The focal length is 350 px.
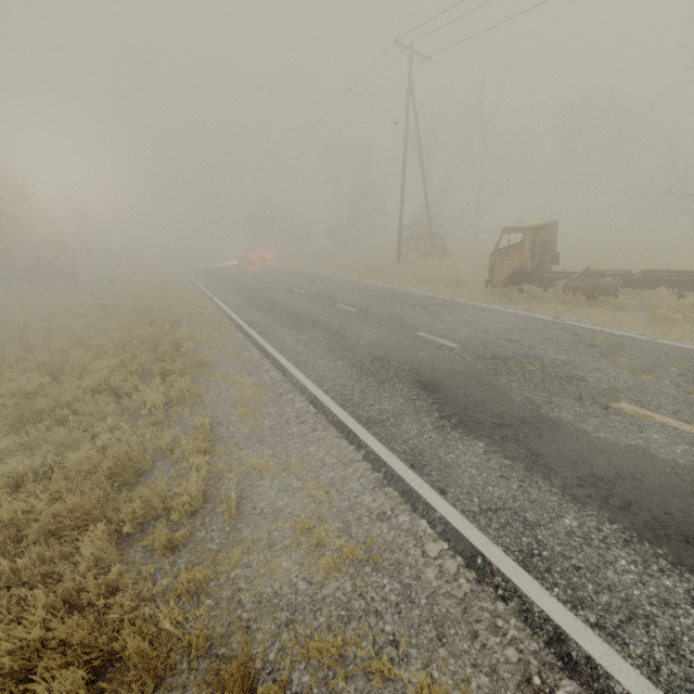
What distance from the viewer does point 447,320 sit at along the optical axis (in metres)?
10.6

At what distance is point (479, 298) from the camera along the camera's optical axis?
1352 cm

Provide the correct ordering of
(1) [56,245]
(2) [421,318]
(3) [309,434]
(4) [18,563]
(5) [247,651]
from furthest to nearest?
1. (1) [56,245]
2. (2) [421,318]
3. (3) [309,434]
4. (4) [18,563]
5. (5) [247,651]

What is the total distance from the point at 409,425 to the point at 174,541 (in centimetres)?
368

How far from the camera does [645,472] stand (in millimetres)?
4230

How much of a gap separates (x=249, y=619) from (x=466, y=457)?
3244mm

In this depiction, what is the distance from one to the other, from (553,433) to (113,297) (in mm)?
23863

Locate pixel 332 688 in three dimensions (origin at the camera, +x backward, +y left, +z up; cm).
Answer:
(-284, 12, -279)

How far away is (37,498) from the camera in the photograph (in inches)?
193

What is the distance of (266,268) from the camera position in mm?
28188

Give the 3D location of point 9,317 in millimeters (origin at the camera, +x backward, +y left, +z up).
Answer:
(-19312, 18800, 1660)

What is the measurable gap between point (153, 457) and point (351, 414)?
3577mm

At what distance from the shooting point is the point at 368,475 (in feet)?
16.5

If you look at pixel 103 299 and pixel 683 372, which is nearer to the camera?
pixel 683 372

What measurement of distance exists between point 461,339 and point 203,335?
9.10 metres

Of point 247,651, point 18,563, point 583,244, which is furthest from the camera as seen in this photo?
point 583,244

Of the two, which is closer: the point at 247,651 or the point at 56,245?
the point at 247,651

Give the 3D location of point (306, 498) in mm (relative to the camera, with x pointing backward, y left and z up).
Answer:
(-4797, 562, -2091)

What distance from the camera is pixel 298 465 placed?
17.7 feet

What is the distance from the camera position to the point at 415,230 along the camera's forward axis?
24359 mm

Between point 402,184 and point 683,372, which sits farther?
point 402,184
